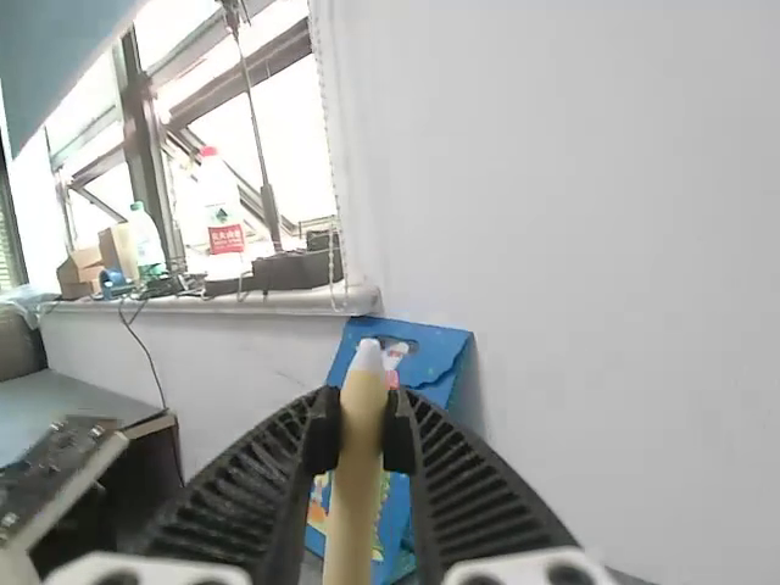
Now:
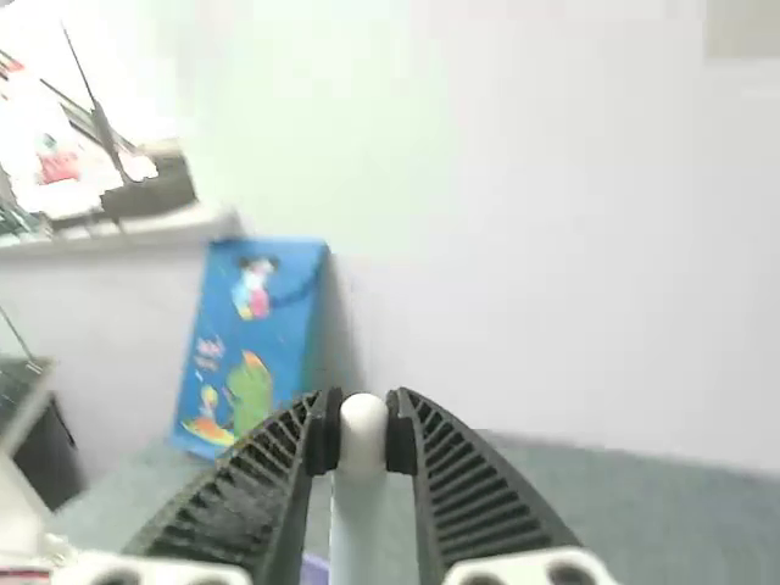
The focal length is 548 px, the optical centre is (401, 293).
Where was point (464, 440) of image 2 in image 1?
on the gripper
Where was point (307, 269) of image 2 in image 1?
[446, 358]
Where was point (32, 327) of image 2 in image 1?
[174, 381]
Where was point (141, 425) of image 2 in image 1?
hidden
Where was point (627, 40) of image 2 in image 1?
out of view
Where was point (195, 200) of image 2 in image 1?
[341, 275]
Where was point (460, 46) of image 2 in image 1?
[652, 126]
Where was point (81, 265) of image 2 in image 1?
[226, 327]
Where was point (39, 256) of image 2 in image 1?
[192, 316]
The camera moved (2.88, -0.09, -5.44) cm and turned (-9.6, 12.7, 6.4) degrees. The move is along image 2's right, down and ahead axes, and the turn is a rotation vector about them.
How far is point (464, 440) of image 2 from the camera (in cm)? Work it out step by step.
Same point in image 1: it moves with the camera, so can't triangulate
Depth ≈ 10.8 cm
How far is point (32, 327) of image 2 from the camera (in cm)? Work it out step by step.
Same point in image 1: (174, 381)
Lens distortion: small
Corrected for the turn = (174, 381) rotated by (9.6, -12.7, -6.4) degrees = (28, 328)
Shift in x = 28 − 32 = -4 px, too small to triangulate
Depth ≈ 116.9 cm
